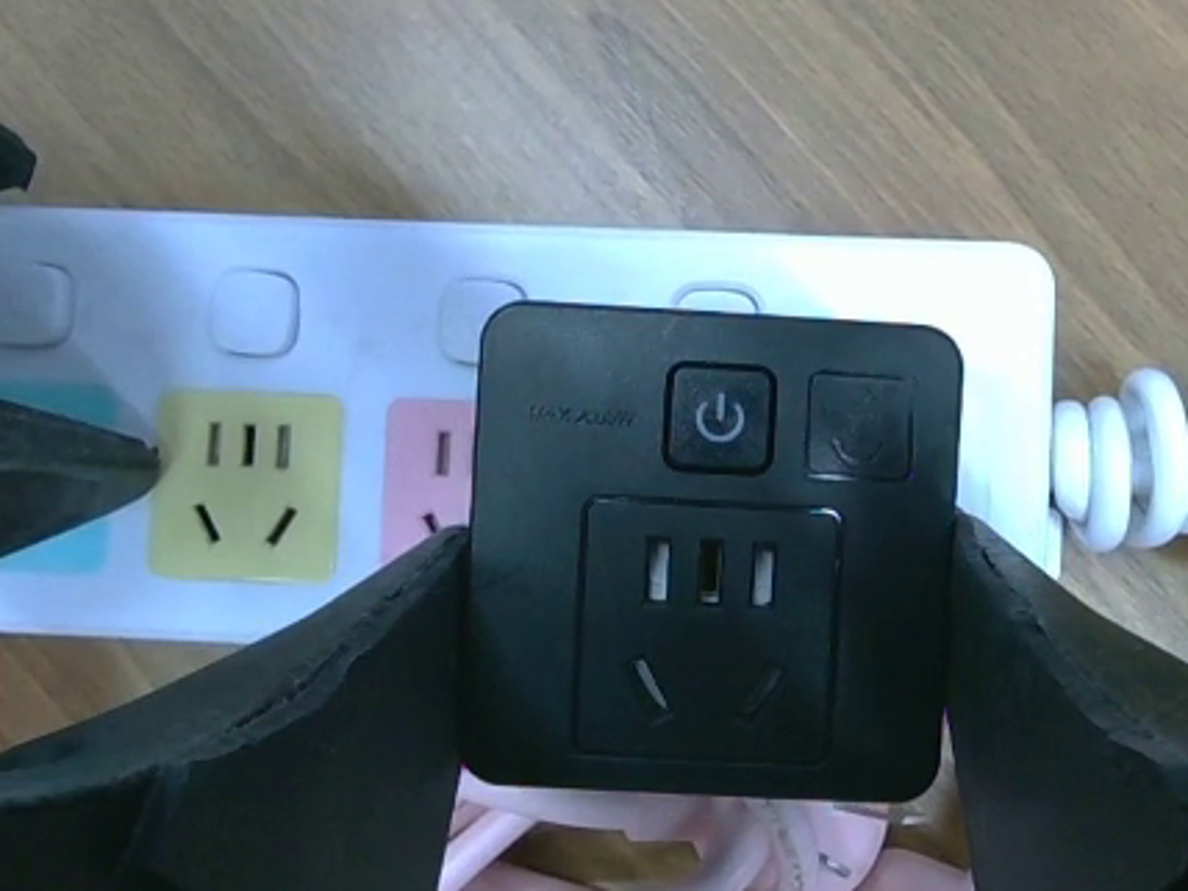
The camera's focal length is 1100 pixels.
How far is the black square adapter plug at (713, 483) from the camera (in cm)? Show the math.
Physical size ≈ 5.7 cm
Opposite edges: (696, 792), (723, 316)
Size in the image = √((723 − 696)² + (792 − 316)²) = 477 px
Depth = focal length × physical size / size in the image = 1100 × 5.7 / 477 = 13.1 cm
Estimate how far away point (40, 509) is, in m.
0.17
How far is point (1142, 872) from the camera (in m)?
0.07
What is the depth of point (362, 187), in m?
0.23
